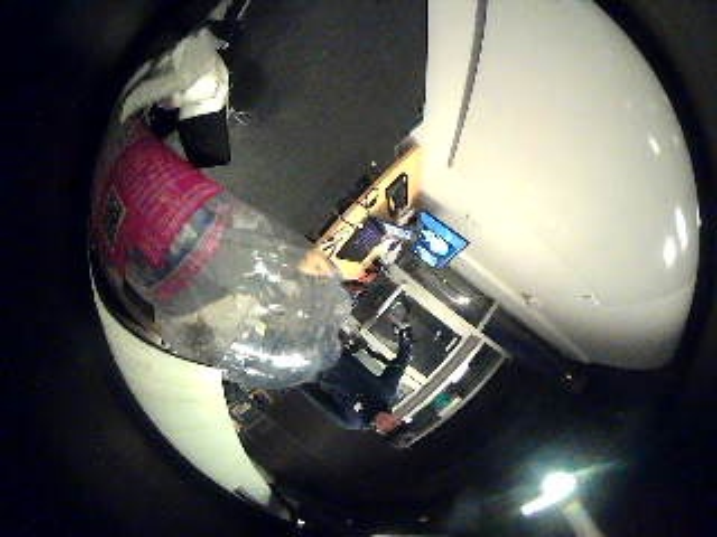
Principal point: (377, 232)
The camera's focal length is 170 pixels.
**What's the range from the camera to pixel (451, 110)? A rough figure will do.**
51 centimetres

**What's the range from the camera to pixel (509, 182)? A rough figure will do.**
58 centimetres

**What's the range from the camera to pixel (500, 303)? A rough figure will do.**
181 centimetres

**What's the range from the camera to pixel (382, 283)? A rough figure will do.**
293 centimetres

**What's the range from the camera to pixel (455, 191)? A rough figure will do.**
87 centimetres

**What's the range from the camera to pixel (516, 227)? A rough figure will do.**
73 centimetres

